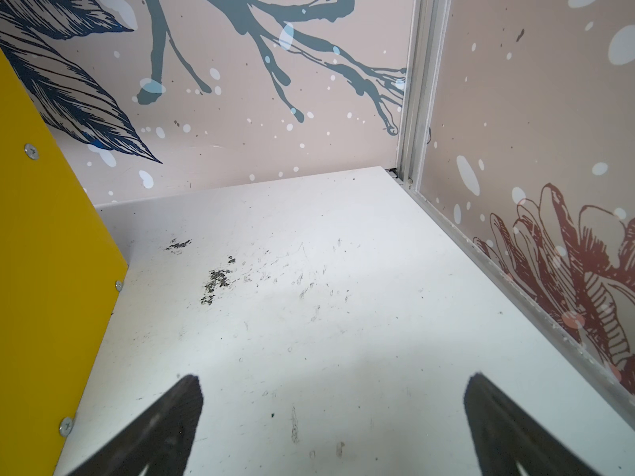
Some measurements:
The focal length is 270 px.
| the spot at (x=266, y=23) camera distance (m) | 0.376 |
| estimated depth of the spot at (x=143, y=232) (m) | 0.376 |
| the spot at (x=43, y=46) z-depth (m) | 0.354 |
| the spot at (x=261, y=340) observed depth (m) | 0.239 |
